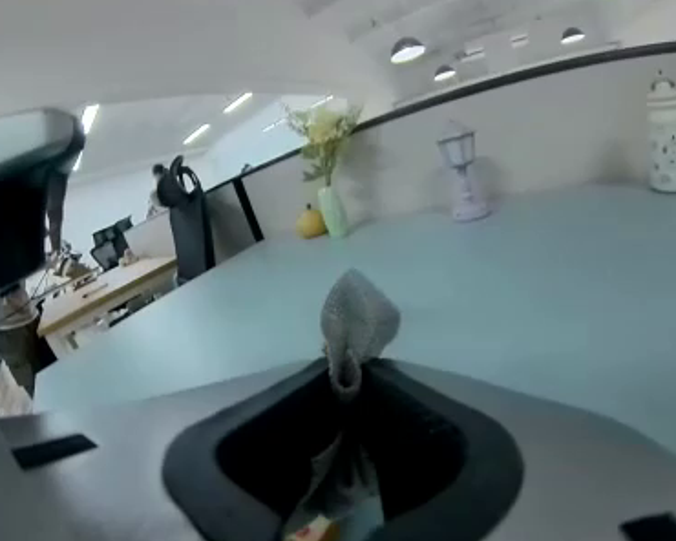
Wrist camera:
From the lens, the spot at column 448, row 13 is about 345.4 centimeters away.
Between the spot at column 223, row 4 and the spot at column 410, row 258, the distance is 372.0 centimeters.
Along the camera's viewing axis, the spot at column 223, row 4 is 215.3 centimeters out.
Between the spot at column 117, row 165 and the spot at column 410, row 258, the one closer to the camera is the spot at column 410, row 258.
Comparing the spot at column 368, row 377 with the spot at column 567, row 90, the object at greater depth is the spot at column 567, row 90.
